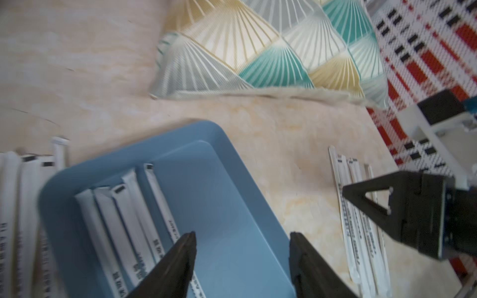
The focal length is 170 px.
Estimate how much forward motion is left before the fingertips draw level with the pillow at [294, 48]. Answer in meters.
0.192 m
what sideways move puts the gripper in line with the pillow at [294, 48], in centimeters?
7.0 cm to the right
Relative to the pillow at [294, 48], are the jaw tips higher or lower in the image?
lower
